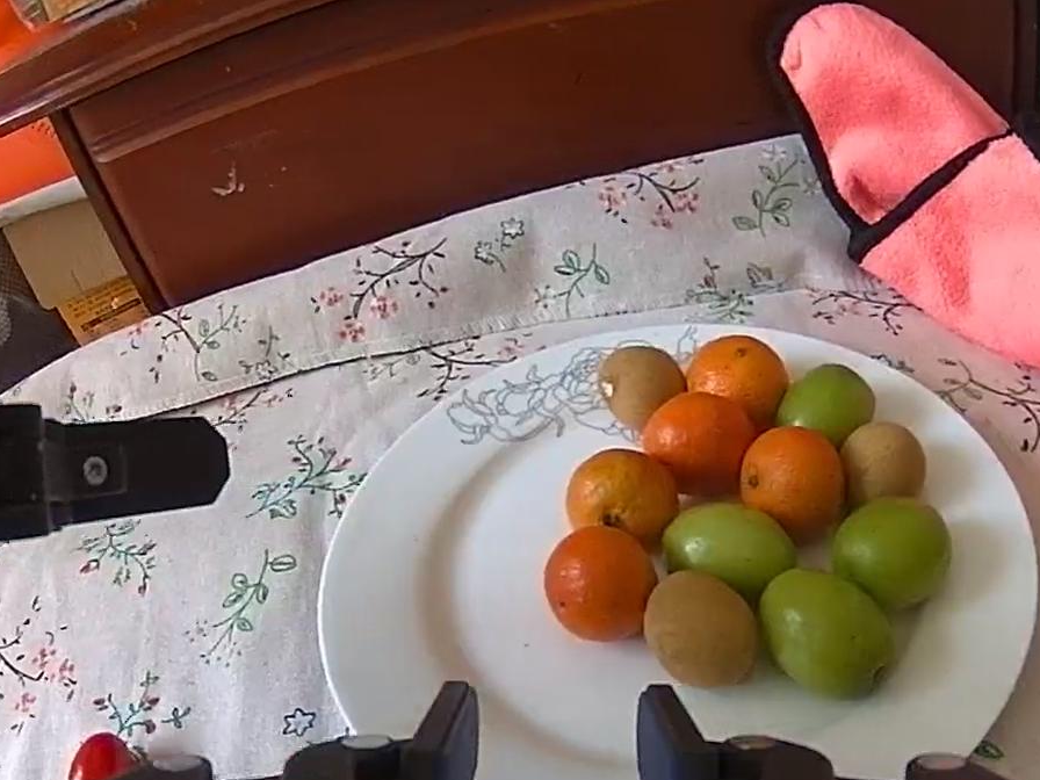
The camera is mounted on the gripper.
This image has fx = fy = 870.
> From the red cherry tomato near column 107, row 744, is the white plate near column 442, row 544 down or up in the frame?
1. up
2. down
1
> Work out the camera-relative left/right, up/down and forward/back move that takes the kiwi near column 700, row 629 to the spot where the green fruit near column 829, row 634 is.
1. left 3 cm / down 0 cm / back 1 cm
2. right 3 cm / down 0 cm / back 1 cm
2
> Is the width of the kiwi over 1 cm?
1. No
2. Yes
2
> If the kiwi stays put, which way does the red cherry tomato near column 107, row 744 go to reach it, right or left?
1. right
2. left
1
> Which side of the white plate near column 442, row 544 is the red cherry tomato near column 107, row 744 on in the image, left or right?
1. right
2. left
2
